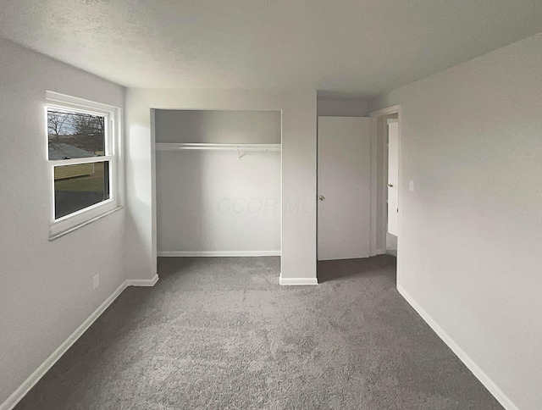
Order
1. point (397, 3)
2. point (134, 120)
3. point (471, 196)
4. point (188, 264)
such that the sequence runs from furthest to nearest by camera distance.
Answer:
1. point (188, 264)
2. point (134, 120)
3. point (471, 196)
4. point (397, 3)

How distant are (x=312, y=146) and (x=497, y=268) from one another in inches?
94.4

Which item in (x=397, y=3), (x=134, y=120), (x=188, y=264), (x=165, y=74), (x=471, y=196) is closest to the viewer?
(x=397, y=3)

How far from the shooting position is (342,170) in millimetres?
5457

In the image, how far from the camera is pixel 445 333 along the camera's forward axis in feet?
10.6

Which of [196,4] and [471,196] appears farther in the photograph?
[471,196]

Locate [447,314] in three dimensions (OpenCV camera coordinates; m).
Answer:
(1.40, 0.87, 3.22)

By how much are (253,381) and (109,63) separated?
2.48 m

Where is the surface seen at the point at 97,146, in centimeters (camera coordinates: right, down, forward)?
(-170, -58, 398)

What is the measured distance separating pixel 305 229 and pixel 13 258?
2.88 meters

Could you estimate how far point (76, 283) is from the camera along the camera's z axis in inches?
129

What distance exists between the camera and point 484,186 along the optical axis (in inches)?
105

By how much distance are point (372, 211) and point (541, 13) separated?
13.0 feet

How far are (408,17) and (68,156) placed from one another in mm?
2750

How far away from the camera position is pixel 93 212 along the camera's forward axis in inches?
145

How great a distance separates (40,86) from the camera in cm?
272

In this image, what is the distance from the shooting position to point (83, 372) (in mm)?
2752

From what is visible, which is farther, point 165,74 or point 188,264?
point 188,264

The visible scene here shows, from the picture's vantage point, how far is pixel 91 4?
5.64ft

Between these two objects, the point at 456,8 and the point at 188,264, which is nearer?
the point at 456,8

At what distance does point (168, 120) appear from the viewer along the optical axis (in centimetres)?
558

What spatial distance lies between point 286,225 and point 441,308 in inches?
72.4

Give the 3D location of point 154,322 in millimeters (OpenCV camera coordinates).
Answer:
(-1026, 1033, 3574)
